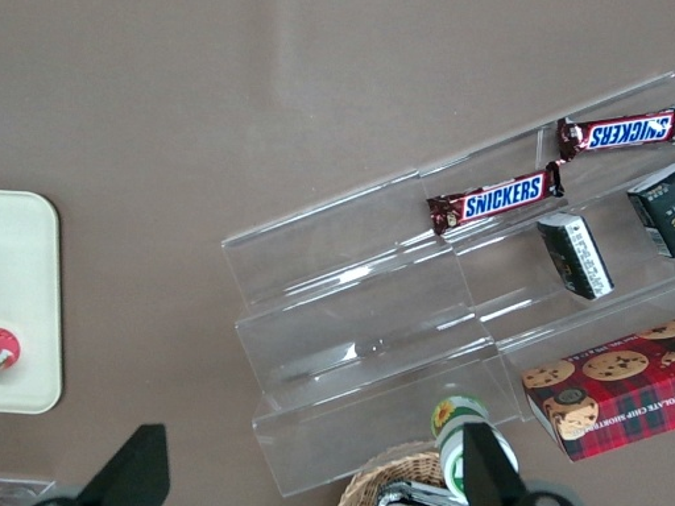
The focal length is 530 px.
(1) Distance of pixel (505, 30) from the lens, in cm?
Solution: about 55 centimeters
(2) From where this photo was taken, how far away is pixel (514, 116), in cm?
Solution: about 56 centimeters
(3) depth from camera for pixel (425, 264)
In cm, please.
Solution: about 49 centimeters
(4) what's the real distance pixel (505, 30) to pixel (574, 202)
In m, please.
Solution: about 0.20 meters
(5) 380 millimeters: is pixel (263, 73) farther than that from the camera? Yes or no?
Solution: yes
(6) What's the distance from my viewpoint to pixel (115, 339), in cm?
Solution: about 61 centimeters
